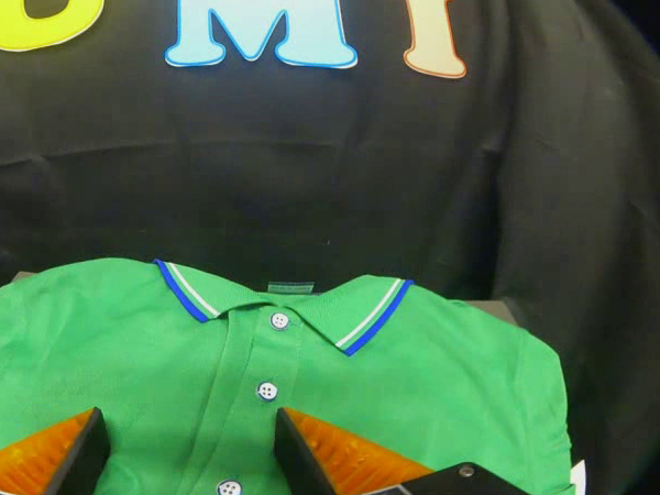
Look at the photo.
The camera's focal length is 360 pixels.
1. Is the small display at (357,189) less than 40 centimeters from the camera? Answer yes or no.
not in frame
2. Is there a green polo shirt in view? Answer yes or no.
yes
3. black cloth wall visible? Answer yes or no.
yes
